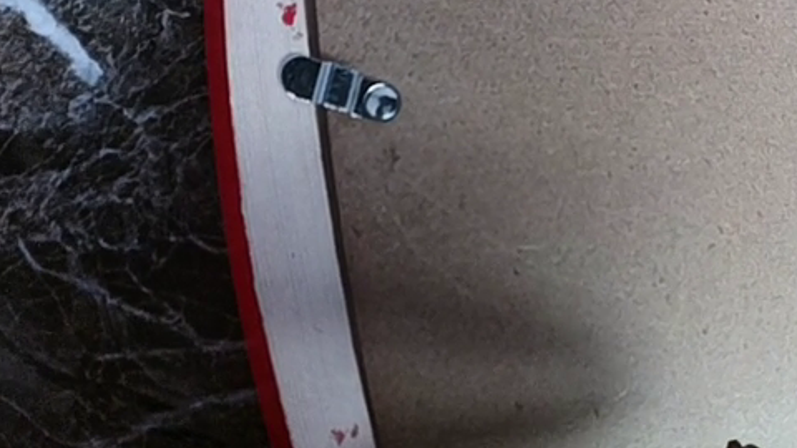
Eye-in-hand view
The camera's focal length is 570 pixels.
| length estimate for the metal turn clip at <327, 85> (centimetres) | 2.6 |
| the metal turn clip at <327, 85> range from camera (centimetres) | 11.1 |
